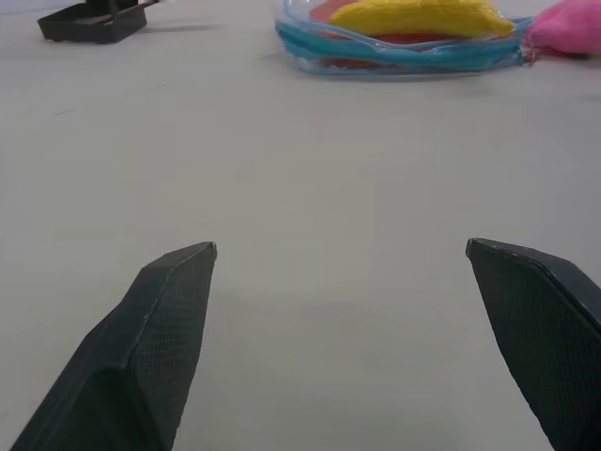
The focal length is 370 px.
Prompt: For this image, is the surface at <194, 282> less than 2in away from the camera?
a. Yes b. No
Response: b

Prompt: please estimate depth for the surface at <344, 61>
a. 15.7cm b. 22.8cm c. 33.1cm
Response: c

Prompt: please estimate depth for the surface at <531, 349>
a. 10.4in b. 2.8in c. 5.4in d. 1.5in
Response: b

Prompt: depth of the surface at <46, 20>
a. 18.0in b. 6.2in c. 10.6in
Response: a

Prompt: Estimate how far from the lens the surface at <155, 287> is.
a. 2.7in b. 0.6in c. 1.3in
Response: a

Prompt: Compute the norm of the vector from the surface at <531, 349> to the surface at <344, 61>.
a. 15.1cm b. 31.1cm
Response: b

